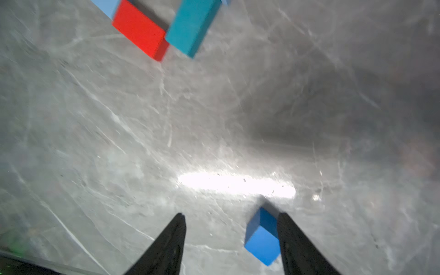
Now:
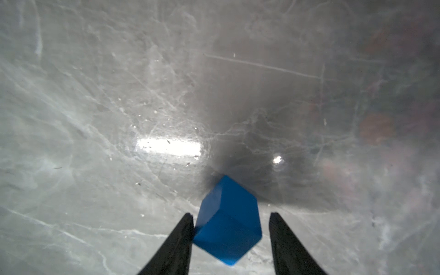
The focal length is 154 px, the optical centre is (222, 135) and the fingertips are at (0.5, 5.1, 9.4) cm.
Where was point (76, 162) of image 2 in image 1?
[177, 199]
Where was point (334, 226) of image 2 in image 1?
[345, 247]
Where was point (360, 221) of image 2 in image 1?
[365, 243]
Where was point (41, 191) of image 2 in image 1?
[155, 217]
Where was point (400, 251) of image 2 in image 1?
[408, 271]
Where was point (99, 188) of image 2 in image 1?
[187, 216]
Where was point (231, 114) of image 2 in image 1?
[264, 170]
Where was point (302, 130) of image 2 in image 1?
[307, 178]
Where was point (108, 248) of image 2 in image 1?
[187, 259]
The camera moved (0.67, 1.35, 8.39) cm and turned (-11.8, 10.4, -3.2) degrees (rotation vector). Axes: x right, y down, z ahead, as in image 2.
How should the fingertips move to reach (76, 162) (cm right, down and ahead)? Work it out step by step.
Match in image 1: (177, 199)
Lens distortion: small
With the camera's turn undone = (177, 199) rotated by (11.8, -10.4, 3.2) degrees = (146, 164)
Parallax in x = 146 - 76 = 70 px
Pixels from centre = 146 - 222 = -76 px
Depth = (focal length * move right - pixels from centre * move ahead) / parallax = (154 * 0.67 - (-76) * 8.39) / 70 = (103.18 - (-637.64)) / 70 = 740.82 / 70 = 10.6 cm
Right of the camera ≈ -10.1 cm
Down from the camera ≈ 1.7 cm
From the fingertips = (right, down, depth) - fingertips = (-10.1, 1.7, 10.6) - (0.5, 5.1, 9.4) = (-10.6, -3.4, 1.2) cm
Between the fingers? no
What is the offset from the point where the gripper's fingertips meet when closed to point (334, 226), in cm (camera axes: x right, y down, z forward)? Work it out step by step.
Match in image 1: (345, 247)
Lens distortion: small
With the camera's turn undone = (345, 247) rotated by (11.8, -10.4, 3.2) degrees = (290, 200)
Parallax in x = 290 - 334 = -44 px
Pixels from centre = 290 - 222 = 68 px
Depth = (focal length * move right - pixels from centre * move ahead) / parallax = (154 * 0.67 - 68 * 8.39) / (-44) = (103.18 - 570.52) / (-44) = -467.34 / (-44) = 10.6 cm
Right of the camera ≈ 7.7 cm
Down from the camera ≈ 5.8 cm
From the fingertips = (right, down, depth) - fingertips = (7.7, 5.8, 10.6) - (0.5, 5.1, 9.4) = (7.2, 0.7, 1.2) cm
Between the fingers? no
